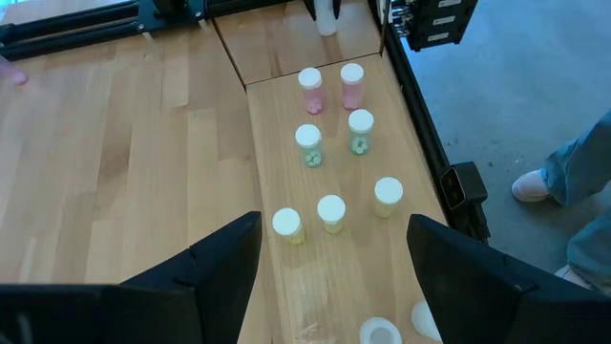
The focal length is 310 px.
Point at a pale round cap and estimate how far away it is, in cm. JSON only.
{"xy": [284, 221], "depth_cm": 29.5}
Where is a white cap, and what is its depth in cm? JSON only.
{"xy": [361, 118], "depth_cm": 32.9}
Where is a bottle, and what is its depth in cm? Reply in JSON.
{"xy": [310, 77], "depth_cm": 35.8}
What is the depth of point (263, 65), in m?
0.52
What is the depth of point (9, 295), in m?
0.04
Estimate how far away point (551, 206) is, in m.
1.17
